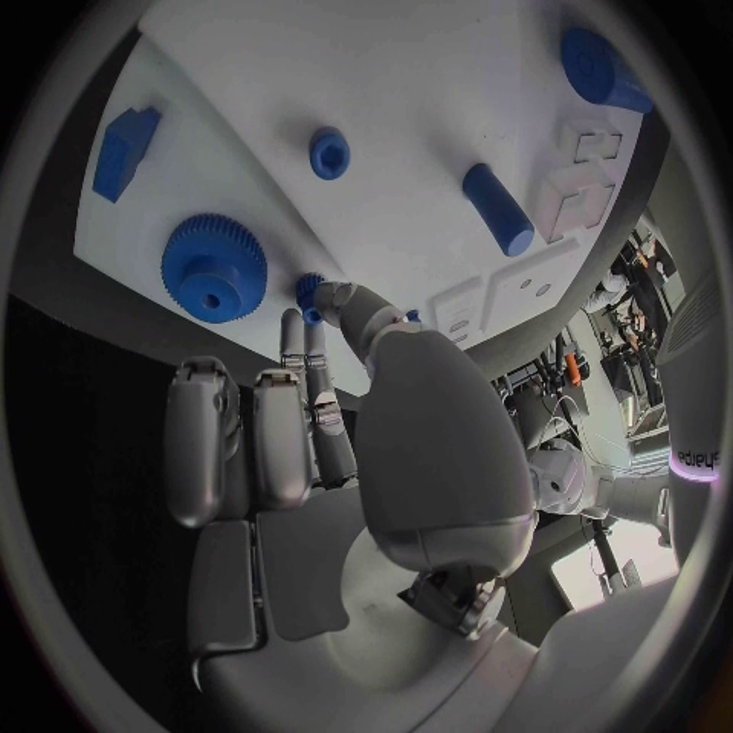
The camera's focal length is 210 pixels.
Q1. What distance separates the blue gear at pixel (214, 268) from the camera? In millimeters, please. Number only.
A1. 79

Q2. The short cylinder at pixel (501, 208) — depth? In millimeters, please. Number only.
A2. 63

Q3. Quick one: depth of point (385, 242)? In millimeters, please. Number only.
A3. 100

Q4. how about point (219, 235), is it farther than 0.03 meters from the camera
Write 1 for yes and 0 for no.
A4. 1

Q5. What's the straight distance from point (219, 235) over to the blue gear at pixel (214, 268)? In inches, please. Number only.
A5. 0.5

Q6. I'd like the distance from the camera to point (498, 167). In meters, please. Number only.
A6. 0.068

